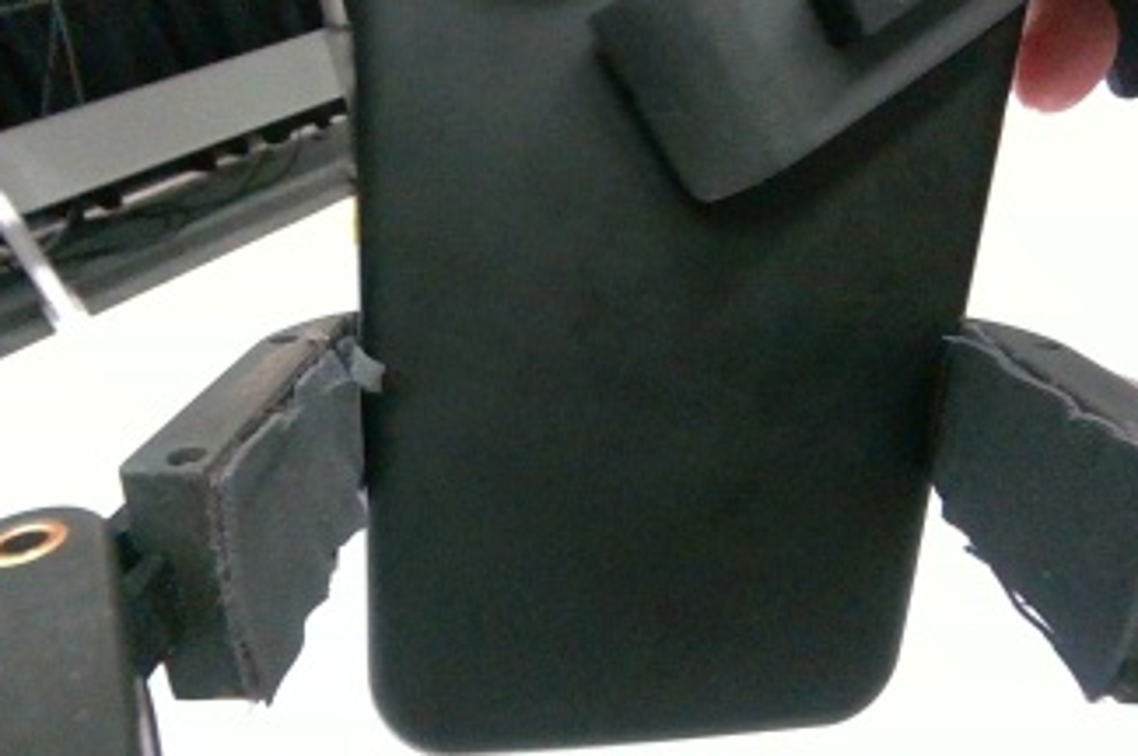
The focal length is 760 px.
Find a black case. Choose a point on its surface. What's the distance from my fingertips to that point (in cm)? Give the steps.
Where the fingertips would meet: pixel (646, 387), depth ≈ 11.4 cm
Black case: pixel (649, 414), depth ≈ 8.4 cm
Forward = object depth - fingertip depth = 8.4 - 11.4 = -3.0 cm
Right of the fingertips ≈ -0.2 cm
Down from the fingertips ≈ 0.1 cm
Distance = √(forward² + right² + down²) = √((-3.0)² + (-0.2)² + 0.1²) = 3.0 cm
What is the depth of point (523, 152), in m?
0.084
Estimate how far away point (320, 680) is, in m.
0.228
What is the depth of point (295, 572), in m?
0.071
